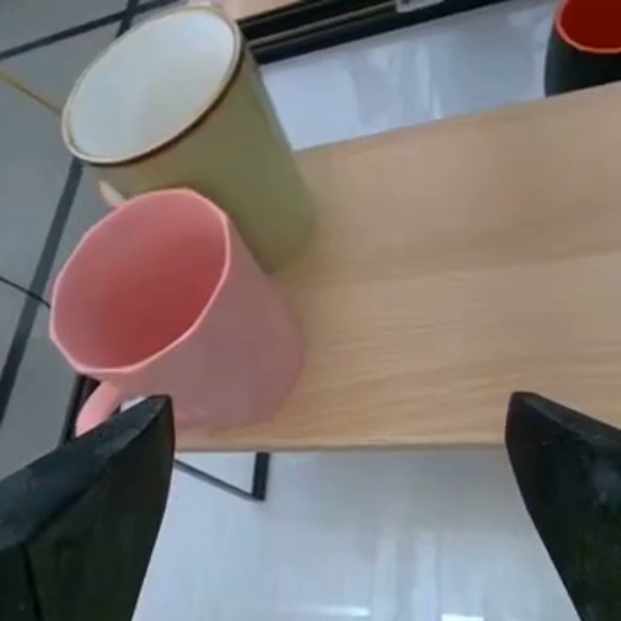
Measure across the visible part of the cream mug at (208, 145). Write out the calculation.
True size ≈ 8.4 cm
Edge pixels: (111, 186), (277, 117)
Size in the image = √((277 - 111)² + (186 - 117)²) = 180 px
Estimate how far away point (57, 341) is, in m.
0.24
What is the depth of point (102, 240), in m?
0.26
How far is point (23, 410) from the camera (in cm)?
185.0
